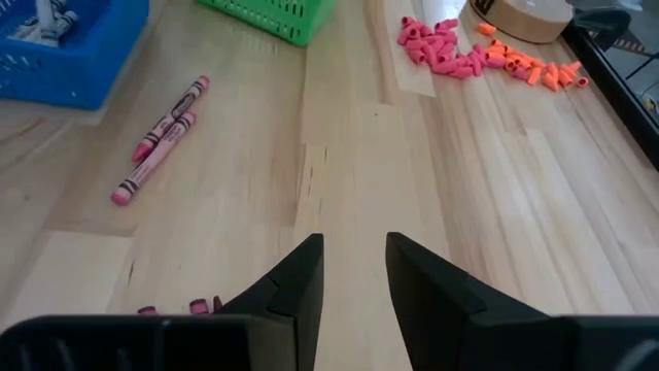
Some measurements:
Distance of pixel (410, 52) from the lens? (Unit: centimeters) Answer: Along the camera's viewing axis, pixel (410, 52) is 36.5 cm out.
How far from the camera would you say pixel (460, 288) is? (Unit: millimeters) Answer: The distance between the lens and pixel (460, 288) is 68 mm.
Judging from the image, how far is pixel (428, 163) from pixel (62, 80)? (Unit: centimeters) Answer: distance from pixel (428, 163) to pixel (62, 80) is roughly 26.3 cm
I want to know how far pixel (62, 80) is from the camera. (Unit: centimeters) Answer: Pixel (62, 80) lies at roughly 20.2 cm from the camera.
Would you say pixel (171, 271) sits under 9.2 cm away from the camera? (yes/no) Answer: No.
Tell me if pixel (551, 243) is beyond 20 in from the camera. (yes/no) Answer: No.
